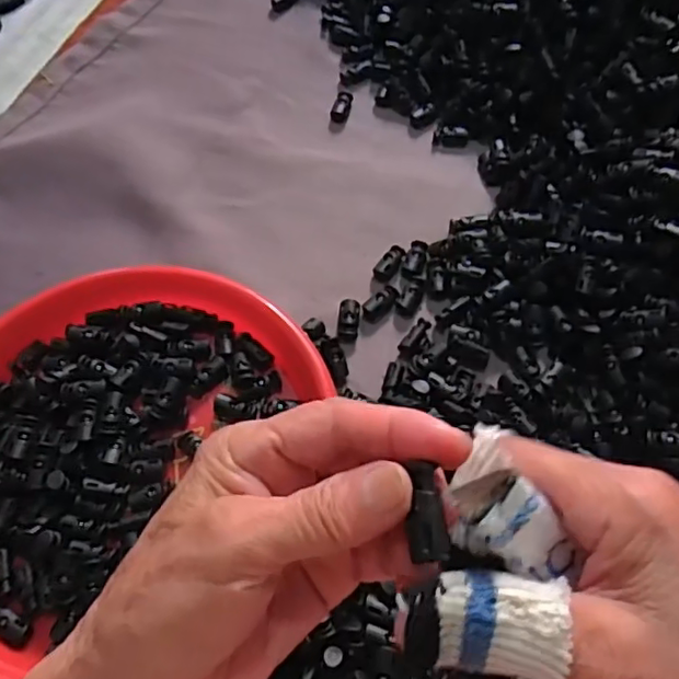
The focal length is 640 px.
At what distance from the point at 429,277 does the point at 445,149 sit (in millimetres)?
130

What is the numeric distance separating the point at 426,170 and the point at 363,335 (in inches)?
6.17

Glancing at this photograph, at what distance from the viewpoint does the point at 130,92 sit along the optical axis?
54.2 centimetres

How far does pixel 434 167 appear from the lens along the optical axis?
0.51 metres

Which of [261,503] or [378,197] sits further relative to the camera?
[378,197]

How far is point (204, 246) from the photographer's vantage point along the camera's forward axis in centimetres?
46.5

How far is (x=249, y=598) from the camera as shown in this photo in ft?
0.58

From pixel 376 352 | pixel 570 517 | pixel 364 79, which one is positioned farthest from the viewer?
pixel 364 79

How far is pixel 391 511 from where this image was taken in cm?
17.9

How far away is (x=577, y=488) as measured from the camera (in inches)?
6.92

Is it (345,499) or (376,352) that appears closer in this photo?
(345,499)

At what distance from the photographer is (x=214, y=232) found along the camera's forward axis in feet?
1.54

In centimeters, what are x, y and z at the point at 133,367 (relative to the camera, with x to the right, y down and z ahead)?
(-13.1, 1.8, 40.7)

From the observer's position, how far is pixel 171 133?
1.705 ft

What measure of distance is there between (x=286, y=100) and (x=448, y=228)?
7.45 inches

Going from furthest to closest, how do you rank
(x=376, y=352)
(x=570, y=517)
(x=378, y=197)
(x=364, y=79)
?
1. (x=364, y=79)
2. (x=378, y=197)
3. (x=376, y=352)
4. (x=570, y=517)

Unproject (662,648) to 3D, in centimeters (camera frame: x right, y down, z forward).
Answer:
(7.7, 7.4, 15.3)

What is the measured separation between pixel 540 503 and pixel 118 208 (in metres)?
0.40

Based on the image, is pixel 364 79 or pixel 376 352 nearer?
pixel 376 352

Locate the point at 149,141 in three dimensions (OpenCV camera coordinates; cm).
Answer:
(-15.1, -15.7, 51.0)

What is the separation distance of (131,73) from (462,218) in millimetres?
317

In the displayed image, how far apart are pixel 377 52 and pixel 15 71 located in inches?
12.79

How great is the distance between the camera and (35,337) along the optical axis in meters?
0.43
